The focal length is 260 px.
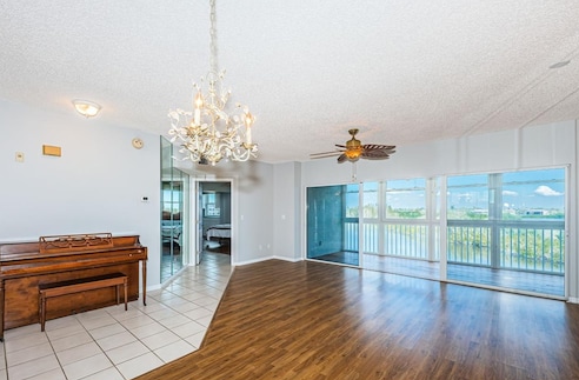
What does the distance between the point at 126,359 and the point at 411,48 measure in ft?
11.9

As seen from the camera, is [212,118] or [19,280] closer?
[212,118]

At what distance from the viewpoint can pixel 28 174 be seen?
10.2 ft

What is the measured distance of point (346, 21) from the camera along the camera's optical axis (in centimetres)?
194

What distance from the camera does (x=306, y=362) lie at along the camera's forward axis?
7.56 ft

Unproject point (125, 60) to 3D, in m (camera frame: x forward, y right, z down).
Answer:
(2.28, -1.43, -1.11)

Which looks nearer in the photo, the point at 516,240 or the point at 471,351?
the point at 471,351

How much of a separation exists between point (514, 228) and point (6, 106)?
8.39 meters

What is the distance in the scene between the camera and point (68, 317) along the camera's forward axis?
305cm

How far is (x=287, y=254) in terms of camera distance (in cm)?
706

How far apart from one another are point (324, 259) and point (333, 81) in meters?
5.09

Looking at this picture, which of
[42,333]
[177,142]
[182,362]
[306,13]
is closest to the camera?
[306,13]

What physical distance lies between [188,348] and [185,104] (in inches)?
107

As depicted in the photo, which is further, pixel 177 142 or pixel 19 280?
pixel 177 142

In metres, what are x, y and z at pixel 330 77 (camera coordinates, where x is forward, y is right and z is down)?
(2.72, 0.38, -1.09)

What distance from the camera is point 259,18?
1.86 meters

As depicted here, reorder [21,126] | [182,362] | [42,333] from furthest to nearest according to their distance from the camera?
[21,126]
[42,333]
[182,362]

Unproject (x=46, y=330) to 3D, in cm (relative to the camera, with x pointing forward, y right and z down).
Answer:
(269, -275, 158)

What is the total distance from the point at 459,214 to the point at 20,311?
7.21m

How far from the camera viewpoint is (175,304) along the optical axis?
142 inches

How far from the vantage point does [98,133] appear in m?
3.73

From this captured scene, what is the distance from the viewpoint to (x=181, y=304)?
3.61 meters

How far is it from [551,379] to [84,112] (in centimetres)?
533
